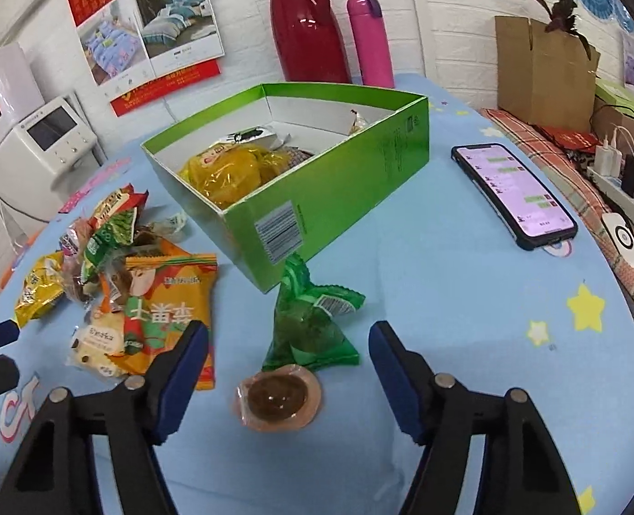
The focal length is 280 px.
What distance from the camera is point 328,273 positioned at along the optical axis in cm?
18.8

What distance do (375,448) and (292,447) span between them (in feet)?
0.133

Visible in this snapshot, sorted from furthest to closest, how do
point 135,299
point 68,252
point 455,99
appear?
point 455,99 > point 68,252 > point 135,299

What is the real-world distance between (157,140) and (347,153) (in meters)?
0.285

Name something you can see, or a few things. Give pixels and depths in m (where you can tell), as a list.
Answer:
- cookie pack (98,344): 0.157 m
- white appliance (42,143)
- green box (345,184): 0.185 m
- phone (514,195): 0.191 m
- round brown jelly (279,398): 0.125 m
- orange bag (171,309): 0.164 m

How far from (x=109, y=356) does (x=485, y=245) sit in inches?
10.39

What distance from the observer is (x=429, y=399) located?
7.1 cm

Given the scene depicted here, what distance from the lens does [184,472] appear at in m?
0.107

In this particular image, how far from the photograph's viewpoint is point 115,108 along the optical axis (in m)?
0.568

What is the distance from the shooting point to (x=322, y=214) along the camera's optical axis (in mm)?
184

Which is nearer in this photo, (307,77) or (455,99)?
(455,99)

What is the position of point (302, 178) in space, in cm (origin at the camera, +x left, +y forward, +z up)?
(0.8, 15.7, 4.5)

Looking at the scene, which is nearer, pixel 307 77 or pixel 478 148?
pixel 478 148

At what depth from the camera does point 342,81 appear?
0.469m

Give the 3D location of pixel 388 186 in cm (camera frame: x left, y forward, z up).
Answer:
(-6.0, 22.5, 5.9)

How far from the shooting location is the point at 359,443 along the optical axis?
112 mm

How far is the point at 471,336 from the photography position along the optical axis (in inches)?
5.39

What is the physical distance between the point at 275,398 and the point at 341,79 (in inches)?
21.25
